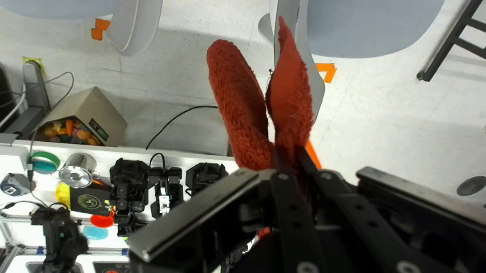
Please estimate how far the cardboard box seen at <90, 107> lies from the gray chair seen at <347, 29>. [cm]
116.5 centimetres
